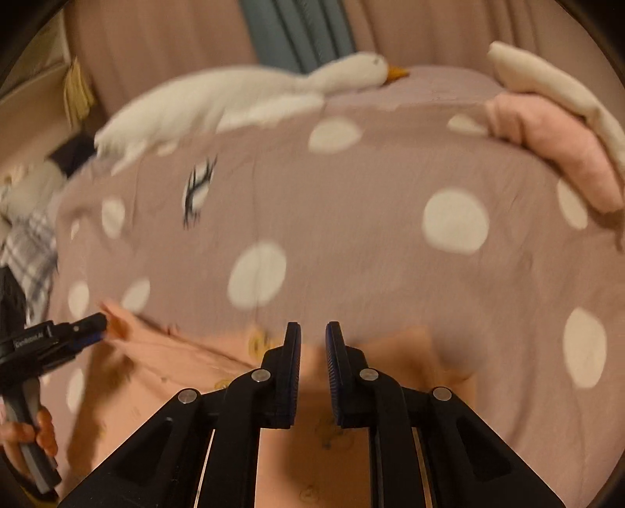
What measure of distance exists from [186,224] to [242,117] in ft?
0.784

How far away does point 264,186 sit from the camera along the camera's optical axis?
25.9 cm

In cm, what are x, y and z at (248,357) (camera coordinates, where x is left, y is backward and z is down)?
(4.9, -17.3, 6.9)

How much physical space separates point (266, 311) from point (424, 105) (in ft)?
1.237

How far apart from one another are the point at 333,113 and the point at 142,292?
36.6 centimetres

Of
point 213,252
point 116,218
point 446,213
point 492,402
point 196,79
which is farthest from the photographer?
point 196,79

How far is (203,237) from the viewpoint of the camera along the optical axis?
0.277 m

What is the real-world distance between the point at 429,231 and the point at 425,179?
0.190ft

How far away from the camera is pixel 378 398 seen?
0.219ft

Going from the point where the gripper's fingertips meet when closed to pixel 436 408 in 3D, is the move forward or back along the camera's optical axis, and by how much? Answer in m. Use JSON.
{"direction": "back", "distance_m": 0.069}

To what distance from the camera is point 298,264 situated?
218 mm

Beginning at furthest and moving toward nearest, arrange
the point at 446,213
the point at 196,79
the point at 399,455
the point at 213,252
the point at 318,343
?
the point at 196,79
the point at 213,252
the point at 446,213
the point at 318,343
the point at 399,455

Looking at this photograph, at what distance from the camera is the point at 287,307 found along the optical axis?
199 mm

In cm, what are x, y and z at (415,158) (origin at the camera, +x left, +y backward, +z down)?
(-10.9, -21.9, -11.6)

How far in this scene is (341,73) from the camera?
47.3cm

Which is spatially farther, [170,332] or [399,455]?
[170,332]

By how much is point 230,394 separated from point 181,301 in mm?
212

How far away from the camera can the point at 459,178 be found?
0.649ft

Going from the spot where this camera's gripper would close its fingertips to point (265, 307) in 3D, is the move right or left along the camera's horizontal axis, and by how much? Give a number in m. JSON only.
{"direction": "left", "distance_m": 0.042}

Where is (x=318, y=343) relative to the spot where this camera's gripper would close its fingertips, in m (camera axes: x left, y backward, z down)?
(-0.004, -0.042, 0.018)

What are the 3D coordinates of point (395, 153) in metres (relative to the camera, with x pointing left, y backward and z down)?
(-0.090, -0.226, -0.123)

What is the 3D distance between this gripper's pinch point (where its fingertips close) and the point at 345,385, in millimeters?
56

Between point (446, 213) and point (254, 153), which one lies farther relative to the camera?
point (254, 153)

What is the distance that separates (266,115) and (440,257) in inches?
14.48

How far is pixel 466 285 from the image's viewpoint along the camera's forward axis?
161 mm

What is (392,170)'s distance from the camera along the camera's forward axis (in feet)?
0.727

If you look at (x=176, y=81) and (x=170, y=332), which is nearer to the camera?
(x=170, y=332)
